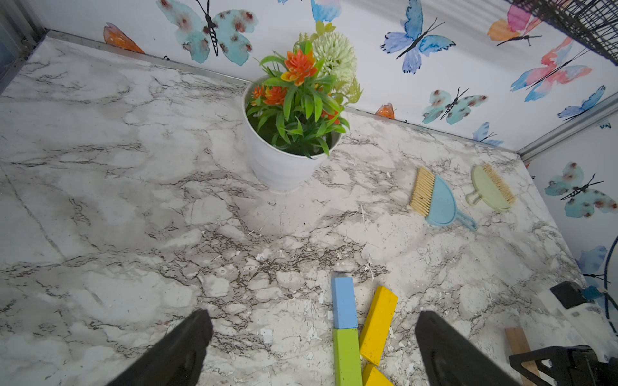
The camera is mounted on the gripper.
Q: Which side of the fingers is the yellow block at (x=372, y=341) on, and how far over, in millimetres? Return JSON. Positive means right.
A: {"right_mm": 80}
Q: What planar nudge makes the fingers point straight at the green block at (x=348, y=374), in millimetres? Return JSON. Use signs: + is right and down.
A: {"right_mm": 44, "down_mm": 210}
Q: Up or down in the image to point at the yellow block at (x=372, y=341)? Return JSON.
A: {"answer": "down"}
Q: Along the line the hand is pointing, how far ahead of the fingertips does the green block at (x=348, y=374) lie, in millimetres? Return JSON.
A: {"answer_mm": 80}
